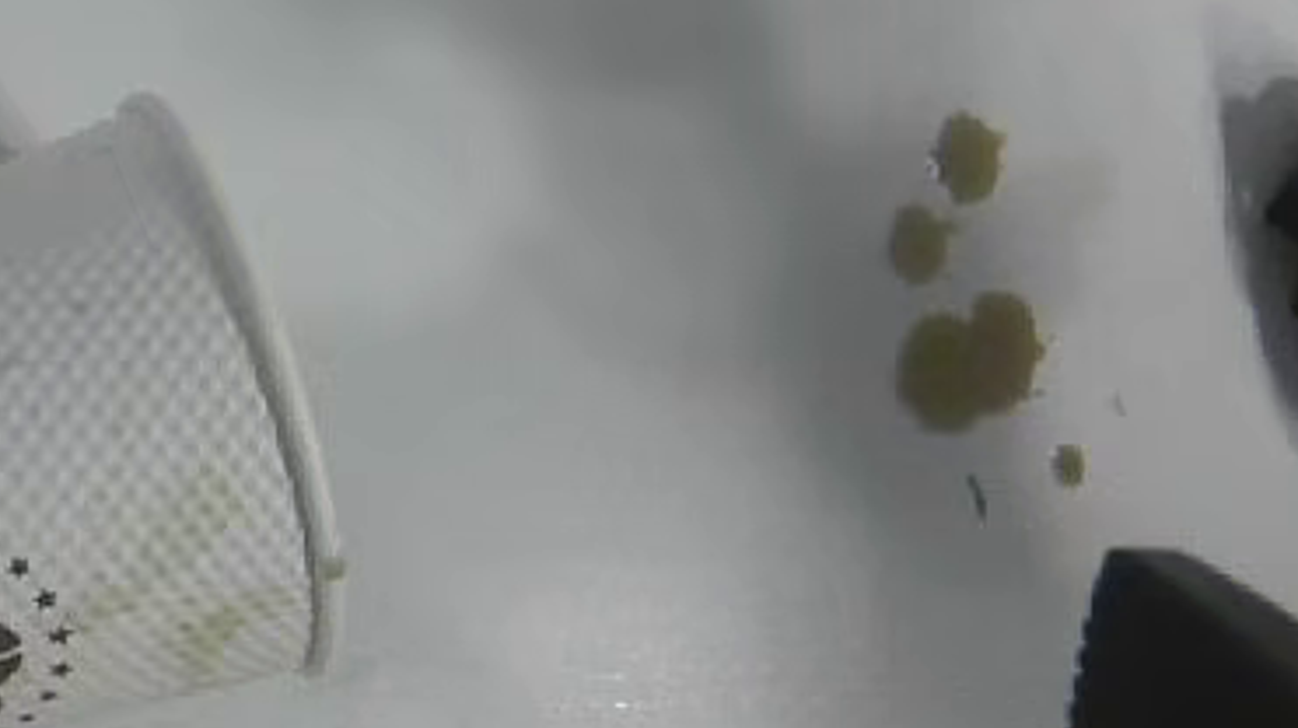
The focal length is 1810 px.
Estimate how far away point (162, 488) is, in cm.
22.0
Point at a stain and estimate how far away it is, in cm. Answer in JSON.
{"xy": [963, 365], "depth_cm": 34.2}
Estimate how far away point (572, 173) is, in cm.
32.4
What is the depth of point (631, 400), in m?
0.33
